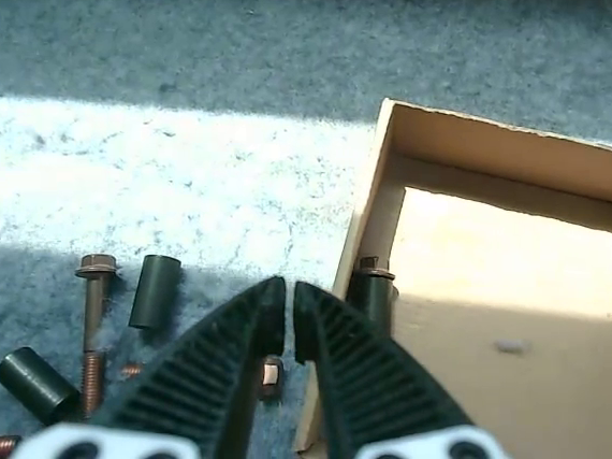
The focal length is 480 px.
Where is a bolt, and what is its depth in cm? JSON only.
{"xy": [99, 268], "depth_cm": 23.1}
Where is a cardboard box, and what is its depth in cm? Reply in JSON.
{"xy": [514, 232], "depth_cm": 25.1}
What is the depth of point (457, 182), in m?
0.262
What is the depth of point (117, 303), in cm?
23.9
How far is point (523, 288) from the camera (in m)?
0.240
